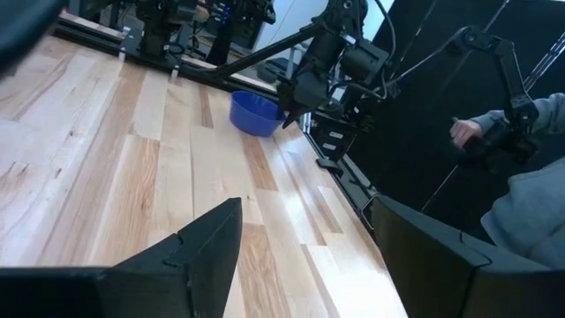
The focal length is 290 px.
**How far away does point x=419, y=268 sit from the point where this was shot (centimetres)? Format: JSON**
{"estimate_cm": 7.8}

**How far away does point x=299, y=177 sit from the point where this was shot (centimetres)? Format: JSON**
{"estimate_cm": 51.0}

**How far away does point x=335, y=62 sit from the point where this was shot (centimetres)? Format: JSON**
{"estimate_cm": 52.4}

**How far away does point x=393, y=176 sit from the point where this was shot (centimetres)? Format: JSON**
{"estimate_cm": 255.3}

